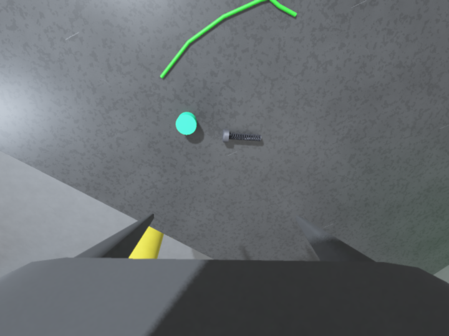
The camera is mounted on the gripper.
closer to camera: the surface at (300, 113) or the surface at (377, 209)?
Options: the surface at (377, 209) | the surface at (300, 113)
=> the surface at (300, 113)
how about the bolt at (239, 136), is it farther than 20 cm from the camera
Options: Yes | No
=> Yes
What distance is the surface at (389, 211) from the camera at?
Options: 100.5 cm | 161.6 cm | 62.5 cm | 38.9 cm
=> 38.9 cm
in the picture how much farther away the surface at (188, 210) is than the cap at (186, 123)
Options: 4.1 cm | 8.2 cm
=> 8.2 cm
